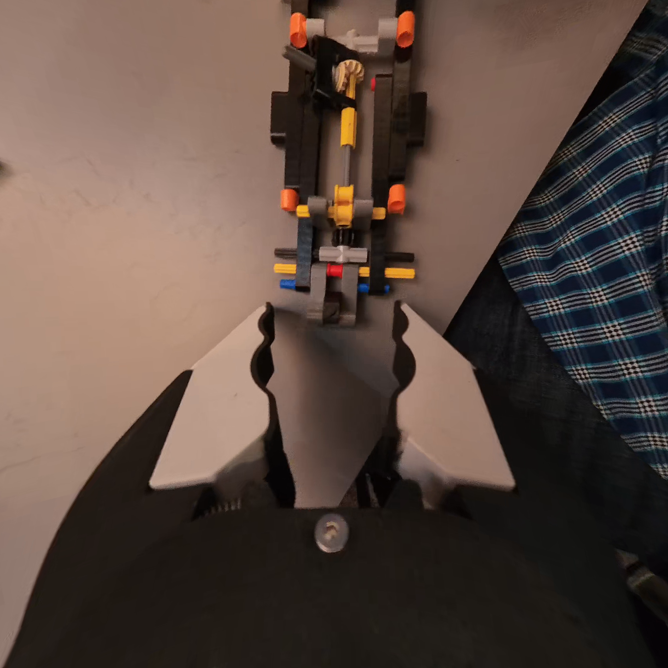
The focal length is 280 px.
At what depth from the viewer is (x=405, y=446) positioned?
68mm

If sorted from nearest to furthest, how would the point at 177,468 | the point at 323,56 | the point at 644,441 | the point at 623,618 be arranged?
the point at 623,618 < the point at 177,468 < the point at 323,56 < the point at 644,441

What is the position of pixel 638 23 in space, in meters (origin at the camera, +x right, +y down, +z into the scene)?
(0.180, -0.183, 0.169)

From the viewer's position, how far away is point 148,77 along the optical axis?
0.14 m

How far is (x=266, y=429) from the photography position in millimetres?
71

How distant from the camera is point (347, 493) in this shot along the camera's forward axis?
0.18 meters

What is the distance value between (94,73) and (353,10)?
13.2cm

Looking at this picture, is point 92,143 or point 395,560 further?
point 92,143

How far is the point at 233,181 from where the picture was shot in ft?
0.49

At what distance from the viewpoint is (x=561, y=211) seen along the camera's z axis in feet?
0.59

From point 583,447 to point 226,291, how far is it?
8.62 inches

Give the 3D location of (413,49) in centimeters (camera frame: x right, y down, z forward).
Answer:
(3.9, -14.1, 14.2)

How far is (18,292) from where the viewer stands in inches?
6.06

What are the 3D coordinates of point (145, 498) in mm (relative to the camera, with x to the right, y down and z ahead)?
(-38, 34, 58)

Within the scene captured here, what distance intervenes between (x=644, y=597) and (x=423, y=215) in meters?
0.40

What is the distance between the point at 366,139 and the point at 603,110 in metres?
0.15

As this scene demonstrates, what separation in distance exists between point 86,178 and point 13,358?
0.11 metres

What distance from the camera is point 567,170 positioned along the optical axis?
182 millimetres

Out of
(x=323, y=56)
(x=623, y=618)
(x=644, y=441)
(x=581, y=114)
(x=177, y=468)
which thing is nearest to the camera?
(x=623, y=618)

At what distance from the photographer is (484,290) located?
0.599 feet

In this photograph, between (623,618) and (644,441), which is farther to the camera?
(644,441)

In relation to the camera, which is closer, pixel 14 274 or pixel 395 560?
pixel 395 560

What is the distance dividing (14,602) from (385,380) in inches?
10.40
